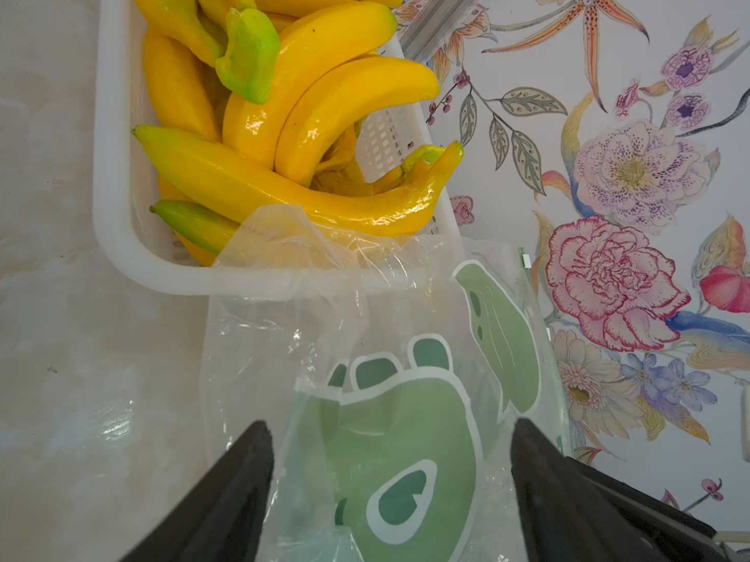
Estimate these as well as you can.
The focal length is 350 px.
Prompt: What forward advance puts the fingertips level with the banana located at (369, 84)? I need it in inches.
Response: Approx. 8.4 inches.

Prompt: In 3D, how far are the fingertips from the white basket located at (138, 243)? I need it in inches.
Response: Something like 5.7 inches.

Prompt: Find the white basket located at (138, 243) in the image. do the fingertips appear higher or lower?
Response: The fingertips are lower in the image.

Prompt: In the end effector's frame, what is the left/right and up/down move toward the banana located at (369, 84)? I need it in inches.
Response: Shift 0.7 inches to the left and 2.8 inches up.

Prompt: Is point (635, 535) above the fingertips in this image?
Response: No.

